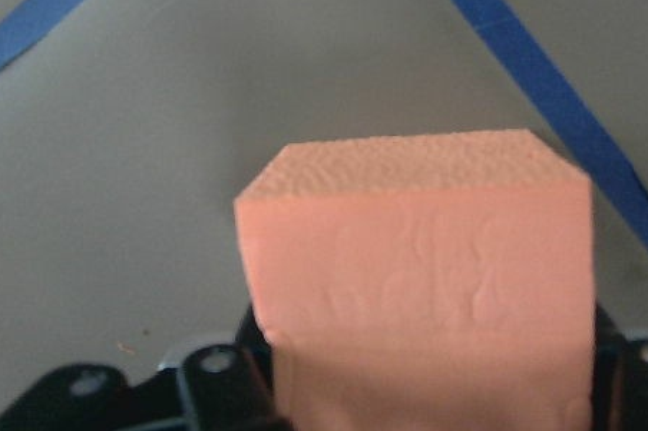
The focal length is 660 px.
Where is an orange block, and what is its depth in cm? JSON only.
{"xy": [417, 267], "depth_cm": 11.4}
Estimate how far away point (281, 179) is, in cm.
12.7
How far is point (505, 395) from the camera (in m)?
0.12
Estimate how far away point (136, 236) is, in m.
0.17
